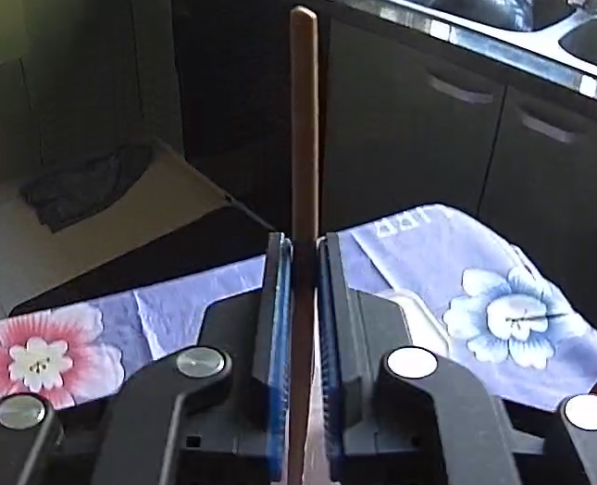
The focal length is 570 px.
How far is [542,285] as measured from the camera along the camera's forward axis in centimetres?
57.6

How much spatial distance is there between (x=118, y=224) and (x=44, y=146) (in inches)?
14.36

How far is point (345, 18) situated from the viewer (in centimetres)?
103.6

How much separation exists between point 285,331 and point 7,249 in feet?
5.773

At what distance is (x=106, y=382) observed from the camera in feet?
1.581

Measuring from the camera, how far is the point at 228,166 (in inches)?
65.77

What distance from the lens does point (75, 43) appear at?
1.592m

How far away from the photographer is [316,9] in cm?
107.8

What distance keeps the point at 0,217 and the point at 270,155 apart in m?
0.962

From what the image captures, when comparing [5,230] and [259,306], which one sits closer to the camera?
[259,306]

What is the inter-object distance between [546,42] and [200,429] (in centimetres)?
99.5

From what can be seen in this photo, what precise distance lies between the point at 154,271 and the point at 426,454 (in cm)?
157.7

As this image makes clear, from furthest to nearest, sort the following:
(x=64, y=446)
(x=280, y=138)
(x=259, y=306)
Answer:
(x=280, y=138) > (x=259, y=306) > (x=64, y=446)

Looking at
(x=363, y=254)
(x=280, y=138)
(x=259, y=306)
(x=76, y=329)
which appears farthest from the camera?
(x=280, y=138)

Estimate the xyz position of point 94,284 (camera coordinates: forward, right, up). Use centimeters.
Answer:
(154.2, -56.9, -13.6)

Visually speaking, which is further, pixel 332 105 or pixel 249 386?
pixel 332 105

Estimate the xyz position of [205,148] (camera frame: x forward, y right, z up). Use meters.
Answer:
(1.711, -0.286, 0.283)

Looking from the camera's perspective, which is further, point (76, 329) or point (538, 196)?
point (538, 196)

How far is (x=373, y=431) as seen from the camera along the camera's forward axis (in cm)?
7.9

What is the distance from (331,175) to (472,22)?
1.644 ft

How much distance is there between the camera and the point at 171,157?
6.641 feet

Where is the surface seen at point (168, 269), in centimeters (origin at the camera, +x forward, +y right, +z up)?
(159.9, -36.6, -8.5)

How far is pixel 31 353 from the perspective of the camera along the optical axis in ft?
1.632
